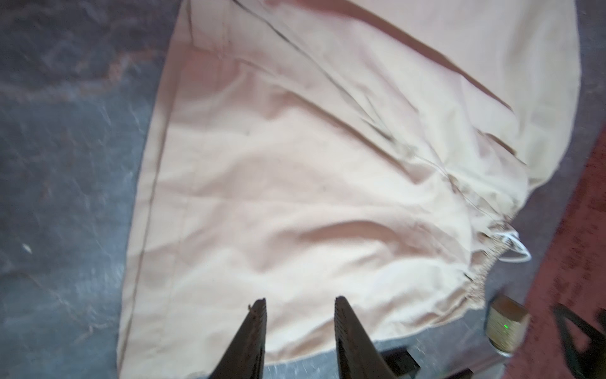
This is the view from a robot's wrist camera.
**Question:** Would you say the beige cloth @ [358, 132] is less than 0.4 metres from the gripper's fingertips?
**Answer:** Yes.

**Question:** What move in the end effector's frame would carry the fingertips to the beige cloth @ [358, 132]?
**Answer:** 0.060 metres right; 0.039 metres up; 0.152 metres forward.

